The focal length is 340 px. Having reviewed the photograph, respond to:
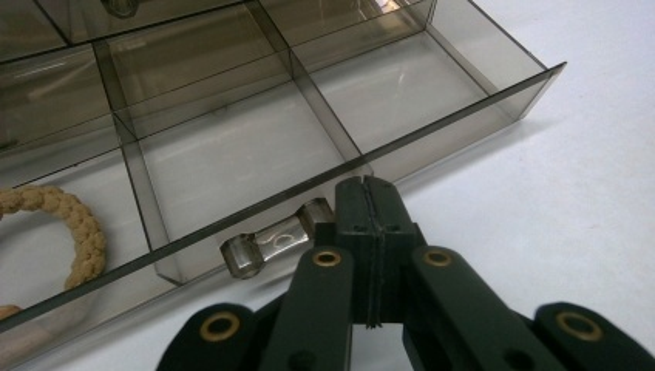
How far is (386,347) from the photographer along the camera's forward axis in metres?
0.097

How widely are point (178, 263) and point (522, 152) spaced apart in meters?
0.133

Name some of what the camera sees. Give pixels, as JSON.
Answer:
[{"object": "braided ring", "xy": [70, 224]}]

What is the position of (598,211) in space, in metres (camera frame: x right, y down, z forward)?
(0.101, 0.009, 0.124)

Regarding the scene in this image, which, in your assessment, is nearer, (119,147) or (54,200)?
(54,200)

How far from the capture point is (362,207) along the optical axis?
0.273 ft

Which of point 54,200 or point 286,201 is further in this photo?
point 54,200

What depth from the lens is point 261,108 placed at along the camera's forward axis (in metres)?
0.150

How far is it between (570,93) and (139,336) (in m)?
0.198

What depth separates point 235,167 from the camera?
135 mm

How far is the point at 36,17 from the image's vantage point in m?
0.104

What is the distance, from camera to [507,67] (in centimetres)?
14.6

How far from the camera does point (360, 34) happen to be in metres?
0.161

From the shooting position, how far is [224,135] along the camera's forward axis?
14.3 cm

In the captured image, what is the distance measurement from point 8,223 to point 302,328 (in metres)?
0.136

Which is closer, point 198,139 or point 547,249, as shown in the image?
point 547,249

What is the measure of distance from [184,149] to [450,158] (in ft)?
0.359

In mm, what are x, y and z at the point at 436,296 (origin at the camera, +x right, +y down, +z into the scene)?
(19, 20, 59)
